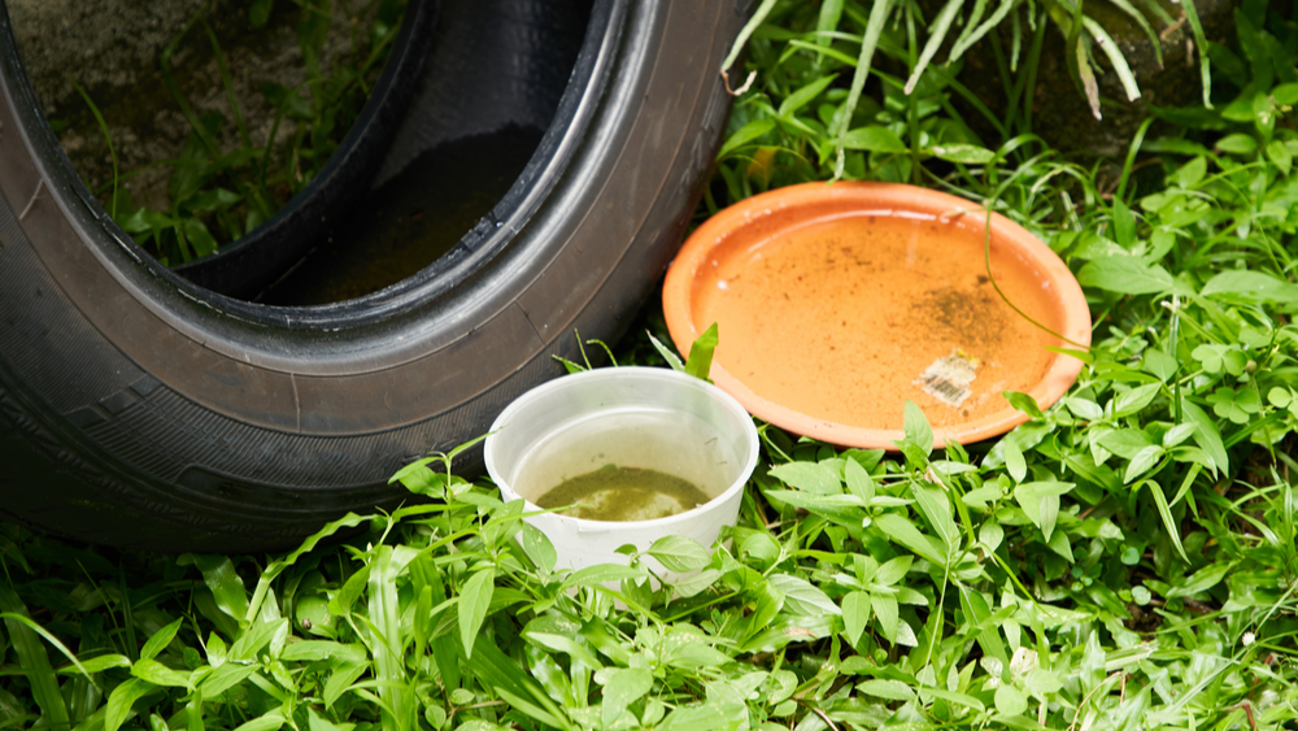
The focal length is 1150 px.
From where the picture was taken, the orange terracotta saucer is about 0.728 metres away.
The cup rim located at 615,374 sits 0.614 metres from the camera.
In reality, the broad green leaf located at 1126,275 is 0.022 metres wide.
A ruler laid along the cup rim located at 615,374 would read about 0.141 metres.
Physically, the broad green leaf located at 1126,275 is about 0.055 metres in length.
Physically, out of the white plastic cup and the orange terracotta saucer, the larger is the orange terracotta saucer.
